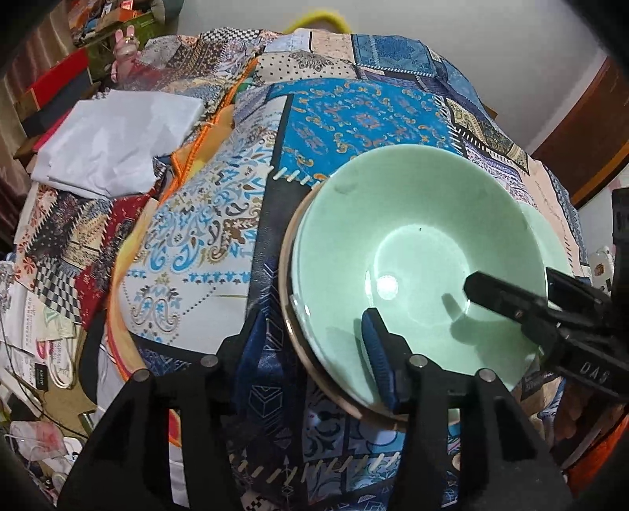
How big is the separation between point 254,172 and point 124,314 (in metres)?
0.151

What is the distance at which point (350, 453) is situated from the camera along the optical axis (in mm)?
111

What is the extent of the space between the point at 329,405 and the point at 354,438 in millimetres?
31

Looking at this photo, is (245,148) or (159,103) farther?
(159,103)

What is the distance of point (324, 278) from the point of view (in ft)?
0.371

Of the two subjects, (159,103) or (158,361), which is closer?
(158,361)

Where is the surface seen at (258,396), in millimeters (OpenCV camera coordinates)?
(-30, 75, 110)

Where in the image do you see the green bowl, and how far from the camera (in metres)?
(417, 252), 0.148 metres

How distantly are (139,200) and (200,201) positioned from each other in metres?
0.156

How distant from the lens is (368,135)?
23.2 centimetres

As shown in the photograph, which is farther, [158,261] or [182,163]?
[182,163]

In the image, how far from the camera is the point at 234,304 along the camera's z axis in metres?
0.127

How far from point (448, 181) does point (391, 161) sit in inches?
1.67

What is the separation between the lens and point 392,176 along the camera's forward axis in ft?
0.435

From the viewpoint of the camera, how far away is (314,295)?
103mm

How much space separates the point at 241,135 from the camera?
221 millimetres

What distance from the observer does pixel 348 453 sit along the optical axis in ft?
0.364

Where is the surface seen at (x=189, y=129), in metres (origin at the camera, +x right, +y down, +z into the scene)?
(-0.243, -0.241, 0.376)
